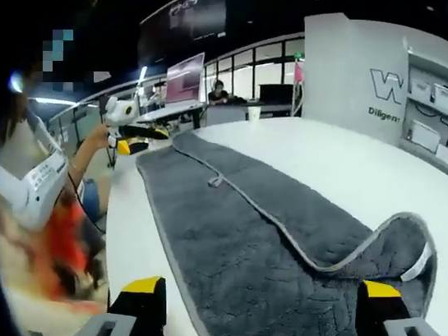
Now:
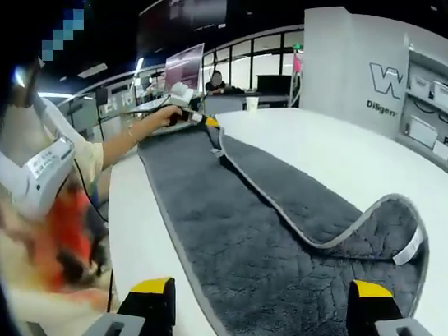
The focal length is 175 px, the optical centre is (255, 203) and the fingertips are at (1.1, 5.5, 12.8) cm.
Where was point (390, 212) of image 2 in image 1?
[399, 230]
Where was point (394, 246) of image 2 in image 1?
[401, 264]
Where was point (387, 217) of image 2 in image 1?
[395, 235]
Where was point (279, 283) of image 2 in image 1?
[278, 307]
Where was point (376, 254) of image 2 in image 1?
[382, 273]
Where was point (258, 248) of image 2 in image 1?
[257, 270]
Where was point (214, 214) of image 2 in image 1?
[211, 233]
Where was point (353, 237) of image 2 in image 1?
[358, 260]
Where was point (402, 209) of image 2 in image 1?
[411, 226]
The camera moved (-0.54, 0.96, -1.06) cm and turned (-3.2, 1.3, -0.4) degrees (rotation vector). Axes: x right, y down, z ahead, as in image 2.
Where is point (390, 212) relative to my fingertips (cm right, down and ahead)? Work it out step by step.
In image 1: (399, 230)
Lens distortion: too large to triangulate
Estimated depth ≈ 14.0 cm
Right of the camera ≈ 13.8 cm
Down from the camera ≈ 0.9 cm
From the fingertips = (right, down, depth) - fingertips = (13.8, 0.9, 14.0) - (1.1, 5.5, 12.8) = (12.7, -4.6, 1.2) cm
Between the fingers? no
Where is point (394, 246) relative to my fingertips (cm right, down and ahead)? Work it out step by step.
In image 1: (401, 264)
Lens distortion: too large to triangulate
Estimated depth ≈ 14.2 cm
Right of the camera ≈ 15.0 cm
Down from the camera ≈ 4.7 cm
From the fingertips = (right, down, depth) - fingertips = (15.0, 4.7, 14.2) - (1.1, 5.5, 12.8) = (13.9, -0.8, 1.4) cm
Between the fingers? no
